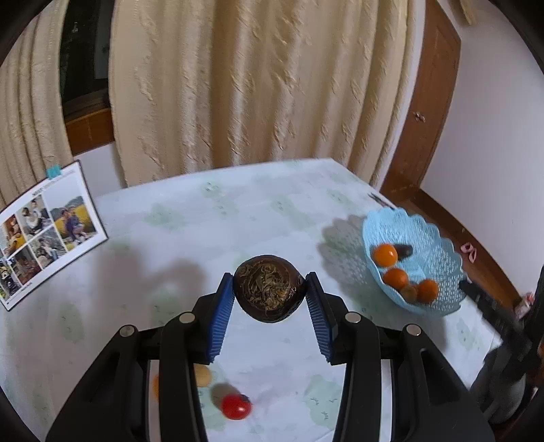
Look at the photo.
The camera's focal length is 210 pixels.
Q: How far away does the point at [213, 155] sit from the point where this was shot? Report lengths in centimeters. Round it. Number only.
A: 68
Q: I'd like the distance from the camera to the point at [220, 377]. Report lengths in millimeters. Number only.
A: 168
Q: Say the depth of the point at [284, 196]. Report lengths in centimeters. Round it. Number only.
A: 42
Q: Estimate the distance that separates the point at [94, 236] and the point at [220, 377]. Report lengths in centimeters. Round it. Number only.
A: 29
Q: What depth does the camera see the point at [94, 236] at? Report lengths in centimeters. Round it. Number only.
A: 25
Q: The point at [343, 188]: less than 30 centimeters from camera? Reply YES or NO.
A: NO
